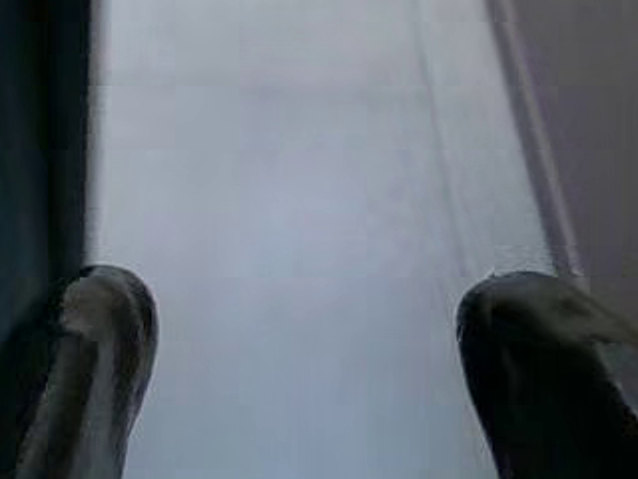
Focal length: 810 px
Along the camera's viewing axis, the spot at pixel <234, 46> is 99.3 cm out.
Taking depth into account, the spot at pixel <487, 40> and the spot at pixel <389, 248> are 35.9 cm apart.
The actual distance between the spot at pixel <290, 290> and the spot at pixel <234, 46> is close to 32.8 cm.
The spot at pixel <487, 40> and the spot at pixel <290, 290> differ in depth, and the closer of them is the spot at pixel <290, 290>.
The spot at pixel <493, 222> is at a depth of 95.6 cm.
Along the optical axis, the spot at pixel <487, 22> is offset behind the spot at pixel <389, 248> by 20.0 cm.
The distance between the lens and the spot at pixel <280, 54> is 100.4 cm.
